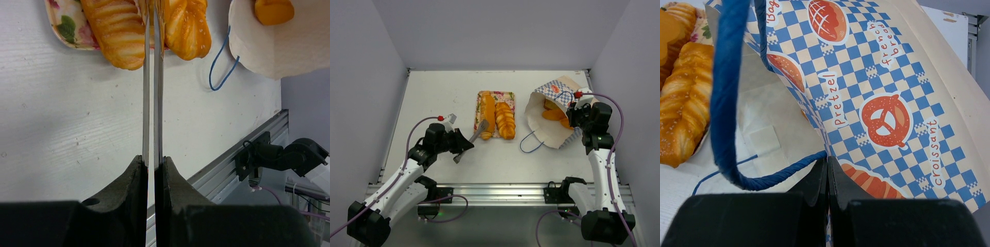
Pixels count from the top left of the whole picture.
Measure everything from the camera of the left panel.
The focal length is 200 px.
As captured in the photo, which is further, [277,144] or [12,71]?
[277,144]

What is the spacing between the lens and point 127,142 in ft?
0.89

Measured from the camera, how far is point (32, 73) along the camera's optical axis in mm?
190

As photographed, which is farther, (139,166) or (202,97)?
(202,97)

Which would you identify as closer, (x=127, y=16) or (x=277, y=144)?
(x=127, y=16)

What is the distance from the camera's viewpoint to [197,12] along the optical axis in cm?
27.6

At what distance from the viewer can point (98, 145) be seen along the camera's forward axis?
0.24 meters

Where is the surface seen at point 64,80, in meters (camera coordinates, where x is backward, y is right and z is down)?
(-0.211, -0.110, -0.047)

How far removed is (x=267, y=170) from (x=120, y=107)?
0.56 m

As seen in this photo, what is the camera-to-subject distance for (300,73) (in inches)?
15.71

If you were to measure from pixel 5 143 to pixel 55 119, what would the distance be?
0.05 m

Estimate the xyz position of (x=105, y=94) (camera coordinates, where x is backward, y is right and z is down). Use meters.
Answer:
(-0.244, -0.077, -0.038)

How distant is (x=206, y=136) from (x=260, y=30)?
327 mm

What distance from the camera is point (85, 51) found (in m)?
0.22

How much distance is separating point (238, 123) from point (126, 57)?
0.36 meters

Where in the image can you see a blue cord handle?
[209, 76]

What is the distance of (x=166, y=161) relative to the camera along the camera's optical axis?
12.7 centimetres

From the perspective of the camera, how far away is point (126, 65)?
209mm
